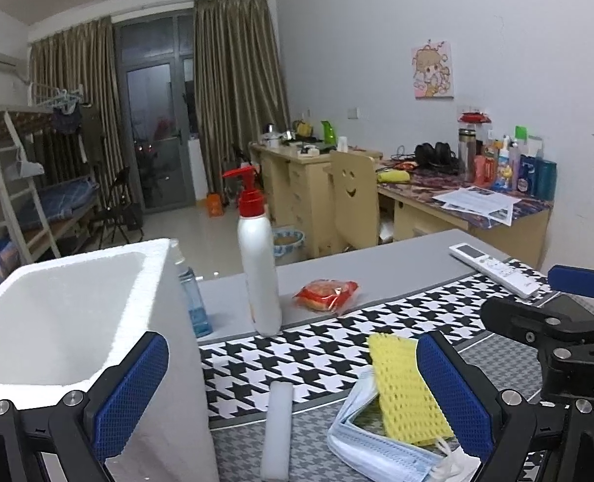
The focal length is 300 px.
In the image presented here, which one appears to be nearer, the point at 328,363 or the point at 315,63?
the point at 328,363

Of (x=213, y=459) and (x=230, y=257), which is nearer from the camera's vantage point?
(x=213, y=459)

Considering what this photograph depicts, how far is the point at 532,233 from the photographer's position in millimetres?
847

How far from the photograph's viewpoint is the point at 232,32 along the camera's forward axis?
10.051 feet

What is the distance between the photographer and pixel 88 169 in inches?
116.25

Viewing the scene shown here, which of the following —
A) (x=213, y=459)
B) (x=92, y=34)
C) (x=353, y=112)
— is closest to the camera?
(x=213, y=459)

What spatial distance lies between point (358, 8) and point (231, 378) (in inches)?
92.41

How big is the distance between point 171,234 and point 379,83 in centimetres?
235.2

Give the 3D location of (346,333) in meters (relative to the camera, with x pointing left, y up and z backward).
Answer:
(-0.061, -0.113, -0.356)

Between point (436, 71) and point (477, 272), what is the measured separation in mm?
1297

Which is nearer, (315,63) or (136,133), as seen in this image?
(315,63)

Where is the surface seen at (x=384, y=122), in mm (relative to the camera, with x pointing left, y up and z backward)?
(-582, 782, -1831)

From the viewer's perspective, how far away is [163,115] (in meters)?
3.334

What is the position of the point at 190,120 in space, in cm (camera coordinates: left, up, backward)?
(135.1, 154.4, -346.6)

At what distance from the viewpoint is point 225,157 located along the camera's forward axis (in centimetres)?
361.4

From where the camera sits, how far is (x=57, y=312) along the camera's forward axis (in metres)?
0.211

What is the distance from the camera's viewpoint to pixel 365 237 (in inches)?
48.29

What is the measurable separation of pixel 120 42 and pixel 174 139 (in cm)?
161.7

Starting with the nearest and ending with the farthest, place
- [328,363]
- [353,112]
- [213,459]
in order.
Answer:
1. [213,459]
2. [328,363]
3. [353,112]

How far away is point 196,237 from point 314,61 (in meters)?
2.072

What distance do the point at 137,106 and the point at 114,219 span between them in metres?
1.602

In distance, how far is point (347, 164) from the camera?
1.193 metres

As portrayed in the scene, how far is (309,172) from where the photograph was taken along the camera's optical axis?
1.805 metres
